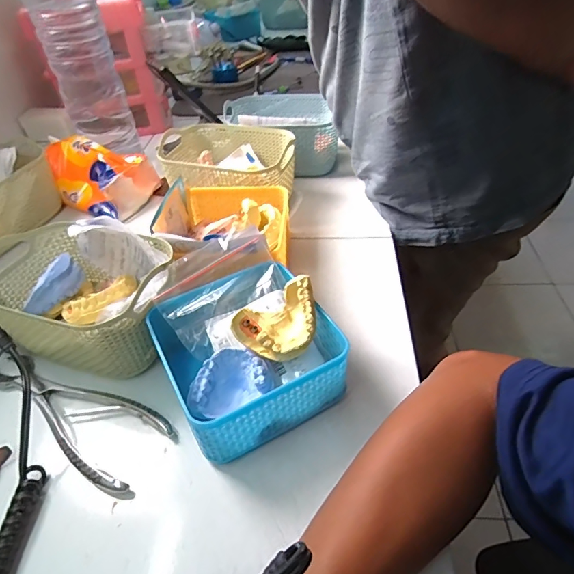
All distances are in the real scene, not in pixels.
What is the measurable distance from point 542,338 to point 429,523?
131.4 centimetres

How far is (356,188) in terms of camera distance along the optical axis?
586 millimetres

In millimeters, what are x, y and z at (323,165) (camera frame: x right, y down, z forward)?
(53, -177, 617)

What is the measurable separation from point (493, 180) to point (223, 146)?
1.163ft

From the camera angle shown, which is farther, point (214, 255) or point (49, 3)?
point (49, 3)

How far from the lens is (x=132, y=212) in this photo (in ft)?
1.899

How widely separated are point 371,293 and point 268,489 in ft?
0.734

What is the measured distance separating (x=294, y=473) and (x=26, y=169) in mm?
520

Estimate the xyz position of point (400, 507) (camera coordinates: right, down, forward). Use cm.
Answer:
(6.4, 12.5, 24.0)

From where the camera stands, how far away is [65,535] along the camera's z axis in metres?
0.293

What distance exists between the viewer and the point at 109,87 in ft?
1.901

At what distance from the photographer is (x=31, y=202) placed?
0.552 metres

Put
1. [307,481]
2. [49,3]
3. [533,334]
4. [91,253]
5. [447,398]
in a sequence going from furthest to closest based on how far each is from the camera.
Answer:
[533,334] > [49,3] > [91,253] > [307,481] > [447,398]

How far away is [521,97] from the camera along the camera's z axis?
1.322 feet

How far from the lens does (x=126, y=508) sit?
0.304 meters

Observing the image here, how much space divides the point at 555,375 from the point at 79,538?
332 millimetres

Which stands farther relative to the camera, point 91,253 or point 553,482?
point 91,253

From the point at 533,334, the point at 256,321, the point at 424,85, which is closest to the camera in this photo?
the point at 256,321

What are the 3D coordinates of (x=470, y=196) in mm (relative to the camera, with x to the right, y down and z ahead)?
(207, -102, 479)

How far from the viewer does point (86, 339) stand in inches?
13.10

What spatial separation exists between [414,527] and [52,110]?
0.771m

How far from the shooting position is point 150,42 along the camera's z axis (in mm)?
716

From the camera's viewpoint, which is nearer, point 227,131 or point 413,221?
point 413,221
